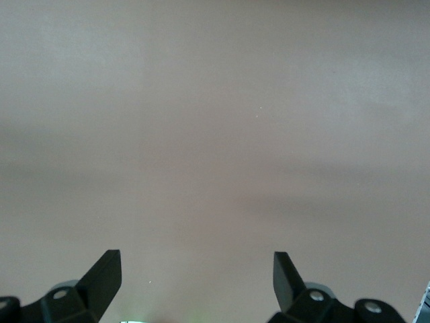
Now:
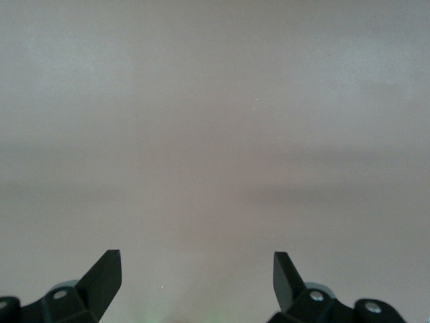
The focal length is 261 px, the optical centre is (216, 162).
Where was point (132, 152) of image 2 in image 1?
[134, 147]
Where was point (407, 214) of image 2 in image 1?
[394, 233]
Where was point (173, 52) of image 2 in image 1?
[185, 54]
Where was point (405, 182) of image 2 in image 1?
[395, 202]
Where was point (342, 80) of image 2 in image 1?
[345, 98]
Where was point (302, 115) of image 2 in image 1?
[302, 127]
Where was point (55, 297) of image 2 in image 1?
on the gripper
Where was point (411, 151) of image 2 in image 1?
[404, 172]
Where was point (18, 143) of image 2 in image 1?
[23, 127]
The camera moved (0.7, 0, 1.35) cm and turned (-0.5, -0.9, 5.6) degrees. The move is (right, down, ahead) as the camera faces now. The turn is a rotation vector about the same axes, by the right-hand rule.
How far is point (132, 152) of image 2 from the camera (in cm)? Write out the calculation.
Match in image 1: (134, 147)
Lens distortion: small
With the camera's turn undone = (134, 147) rotated by (0.5, 0.9, -5.6) degrees = (137, 153)
Parallax in x = 137 - 132 = 5 px, too small to triangulate
Depth by eye ≈ 54.7 cm
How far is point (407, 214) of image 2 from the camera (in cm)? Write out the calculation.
Match in image 1: (394, 233)
Lens distortion: small
With the camera's turn undone = (394, 233) rotated by (0.5, 0.9, -5.6) degrees = (406, 213)
Parallax in x = 406 - 407 = -1 px, too small to triangulate
Depth by eye ≈ 58.8 cm
